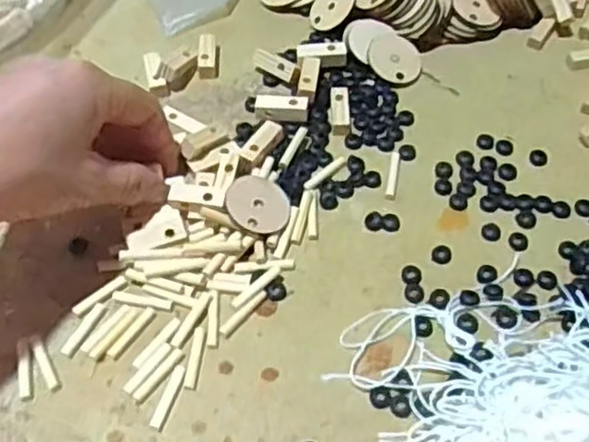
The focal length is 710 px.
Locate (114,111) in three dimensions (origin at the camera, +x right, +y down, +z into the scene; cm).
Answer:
(-8.4, -5.1, 33.6)

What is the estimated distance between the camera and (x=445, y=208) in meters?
0.388

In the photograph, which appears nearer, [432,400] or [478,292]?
[432,400]

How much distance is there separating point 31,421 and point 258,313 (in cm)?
11.5

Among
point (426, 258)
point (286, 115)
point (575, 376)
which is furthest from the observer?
point (286, 115)

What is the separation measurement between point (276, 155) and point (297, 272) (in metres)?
0.074

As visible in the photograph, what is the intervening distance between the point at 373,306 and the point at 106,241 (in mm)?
143

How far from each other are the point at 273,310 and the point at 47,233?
0.431 feet

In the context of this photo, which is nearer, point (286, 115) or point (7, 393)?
point (7, 393)

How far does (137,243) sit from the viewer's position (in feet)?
1.186

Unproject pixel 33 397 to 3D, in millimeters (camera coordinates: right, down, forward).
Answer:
(-121, 82, 333)

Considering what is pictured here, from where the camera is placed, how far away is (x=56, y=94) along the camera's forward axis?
0.310 meters

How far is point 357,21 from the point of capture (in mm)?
447

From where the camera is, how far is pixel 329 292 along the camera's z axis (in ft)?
1.190

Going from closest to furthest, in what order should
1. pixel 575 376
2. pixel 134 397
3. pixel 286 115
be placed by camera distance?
pixel 575 376
pixel 134 397
pixel 286 115

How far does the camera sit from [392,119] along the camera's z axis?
1.385ft

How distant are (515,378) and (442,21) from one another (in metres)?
0.241

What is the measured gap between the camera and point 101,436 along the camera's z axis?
322 millimetres

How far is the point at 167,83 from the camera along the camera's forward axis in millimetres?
438

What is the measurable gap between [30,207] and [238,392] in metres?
0.125

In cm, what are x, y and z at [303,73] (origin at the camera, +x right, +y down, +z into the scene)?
(0.5, -8.8, 42.5)

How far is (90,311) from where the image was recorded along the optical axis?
1.163ft

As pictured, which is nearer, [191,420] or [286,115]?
[191,420]
